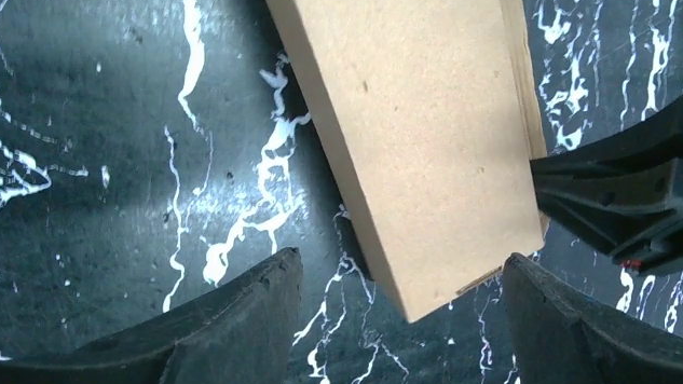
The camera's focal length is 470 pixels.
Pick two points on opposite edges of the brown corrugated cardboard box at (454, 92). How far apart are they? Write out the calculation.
Physical size ≈ 11.3 cm
Opposite edges: (322, 143), (530, 63)
Apparent size = sqrt((530 - 322)^2 + (143 - 63)^2) = 223 px
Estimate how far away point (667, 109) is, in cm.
21.3
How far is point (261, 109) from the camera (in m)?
0.22
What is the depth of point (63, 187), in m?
0.19
